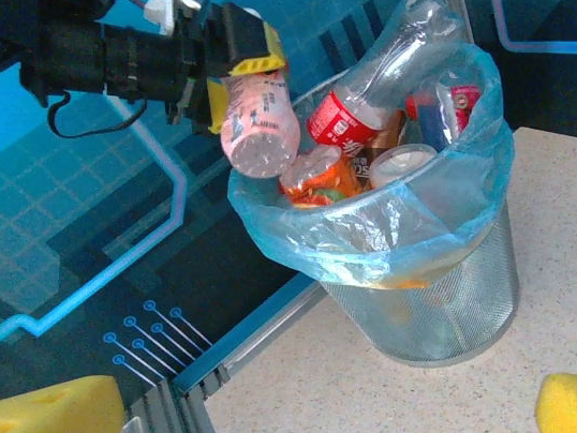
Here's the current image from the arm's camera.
Would you mind estimating how wide the pink plastic bottle is (centimeters)? Round it.
Answer: 7
Which is nearer to us in this shot, the blue edge rail or the bin?
Answer: bin
How far do you reckon the pink plastic bottle seen at column 261, row 130 is from the blue edge rail seen at column 266, row 311 (centimeters)? Round it.
Answer: 44
